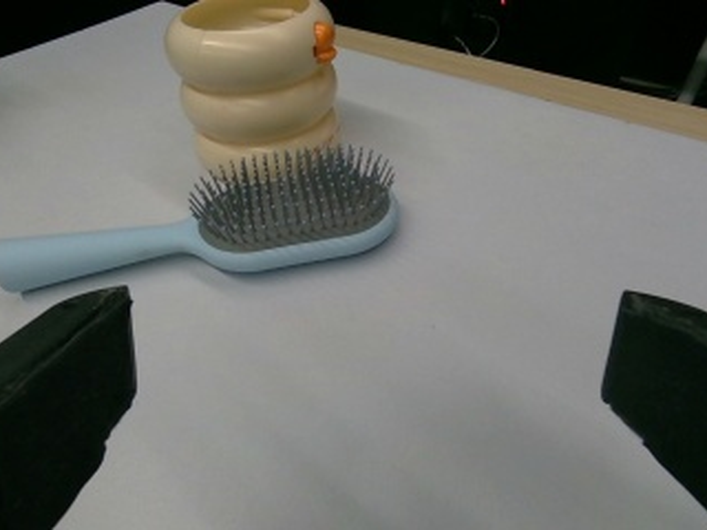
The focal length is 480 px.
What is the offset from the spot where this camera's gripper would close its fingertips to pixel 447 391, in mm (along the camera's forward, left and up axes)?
(92, -38, -47)

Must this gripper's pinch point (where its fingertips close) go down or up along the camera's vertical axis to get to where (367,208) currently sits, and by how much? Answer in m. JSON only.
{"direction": "up", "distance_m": 0.037}

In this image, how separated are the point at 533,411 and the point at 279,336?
11.5 cm

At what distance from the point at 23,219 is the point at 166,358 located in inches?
6.83

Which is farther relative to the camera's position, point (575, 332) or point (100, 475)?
point (575, 332)

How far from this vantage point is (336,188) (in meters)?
0.272

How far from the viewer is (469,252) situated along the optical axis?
265 millimetres

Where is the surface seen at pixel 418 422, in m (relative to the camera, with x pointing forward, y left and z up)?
(0.195, -0.026, -0.063)

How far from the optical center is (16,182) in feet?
1.114

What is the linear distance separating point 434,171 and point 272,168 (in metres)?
0.106

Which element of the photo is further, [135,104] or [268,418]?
[135,104]

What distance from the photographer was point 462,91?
1.325 ft

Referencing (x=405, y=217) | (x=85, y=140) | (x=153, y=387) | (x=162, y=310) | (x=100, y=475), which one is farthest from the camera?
(x=85, y=140)

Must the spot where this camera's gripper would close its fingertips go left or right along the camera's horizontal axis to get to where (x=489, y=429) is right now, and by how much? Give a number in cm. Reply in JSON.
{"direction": "right", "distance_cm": 5.2}

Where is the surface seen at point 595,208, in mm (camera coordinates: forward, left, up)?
(288, -140, 33)

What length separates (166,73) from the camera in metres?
0.468

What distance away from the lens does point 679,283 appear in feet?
0.791

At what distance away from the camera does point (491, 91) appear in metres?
0.401

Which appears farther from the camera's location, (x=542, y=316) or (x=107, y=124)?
(x=107, y=124)

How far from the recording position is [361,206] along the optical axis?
26.3 centimetres

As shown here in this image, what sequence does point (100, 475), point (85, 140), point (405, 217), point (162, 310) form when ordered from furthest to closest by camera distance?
point (85, 140) → point (405, 217) → point (162, 310) → point (100, 475)

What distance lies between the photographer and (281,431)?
0.194 meters

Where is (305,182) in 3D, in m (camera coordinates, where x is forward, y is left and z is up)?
(0.278, 0.028, 0.048)

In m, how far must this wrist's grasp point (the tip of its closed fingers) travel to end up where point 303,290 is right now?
0.140

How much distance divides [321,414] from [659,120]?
366 millimetres

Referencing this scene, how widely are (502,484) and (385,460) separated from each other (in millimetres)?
42

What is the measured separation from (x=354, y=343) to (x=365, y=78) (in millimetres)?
290
